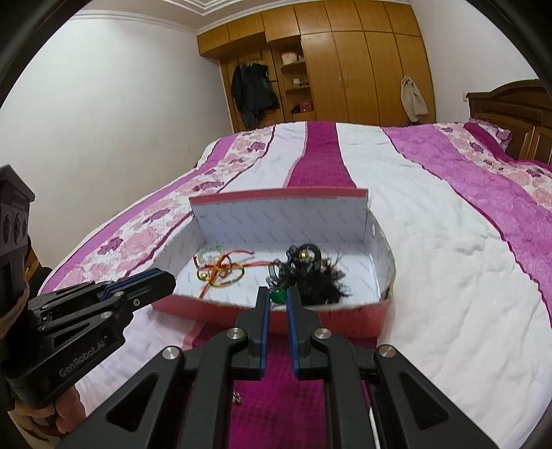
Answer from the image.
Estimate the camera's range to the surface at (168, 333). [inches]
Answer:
Roughly 7.7 in from the viewpoint.
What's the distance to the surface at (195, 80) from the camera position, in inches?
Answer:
Close to 79.4 in.
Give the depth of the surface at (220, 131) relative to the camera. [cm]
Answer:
Somewhere near 273.2 cm.
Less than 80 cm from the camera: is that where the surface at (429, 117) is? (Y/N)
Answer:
N
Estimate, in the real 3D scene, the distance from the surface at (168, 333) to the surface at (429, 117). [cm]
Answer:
I get 294.9 cm.
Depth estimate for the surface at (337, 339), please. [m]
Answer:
I'd estimate 0.073 m.
